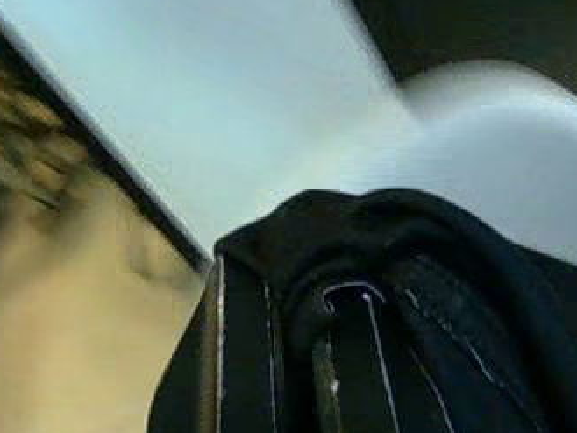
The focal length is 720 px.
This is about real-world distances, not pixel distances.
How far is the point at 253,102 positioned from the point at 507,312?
78.9cm

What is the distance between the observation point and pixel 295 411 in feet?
0.237

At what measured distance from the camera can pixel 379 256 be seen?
0.089m

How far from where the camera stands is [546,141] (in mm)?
414

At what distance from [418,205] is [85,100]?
786 millimetres

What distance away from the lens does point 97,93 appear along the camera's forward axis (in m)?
0.830

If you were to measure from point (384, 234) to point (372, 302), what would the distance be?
13 millimetres

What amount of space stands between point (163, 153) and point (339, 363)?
827 mm

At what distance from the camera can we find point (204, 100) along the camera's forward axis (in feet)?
2.792

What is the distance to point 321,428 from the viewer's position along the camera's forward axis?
6.9 cm

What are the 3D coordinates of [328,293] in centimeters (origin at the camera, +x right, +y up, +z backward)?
(0.4, -0.8, -8.0)

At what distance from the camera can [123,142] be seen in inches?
34.06

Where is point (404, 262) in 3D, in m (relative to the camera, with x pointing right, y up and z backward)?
(0.014, -0.005, -0.090)

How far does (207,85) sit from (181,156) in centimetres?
10.0

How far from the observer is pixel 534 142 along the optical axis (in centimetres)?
41.7

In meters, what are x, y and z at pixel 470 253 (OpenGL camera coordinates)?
(0.023, -0.004, -0.093)

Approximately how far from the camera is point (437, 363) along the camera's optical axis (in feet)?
0.249

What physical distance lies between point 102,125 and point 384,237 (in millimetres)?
803
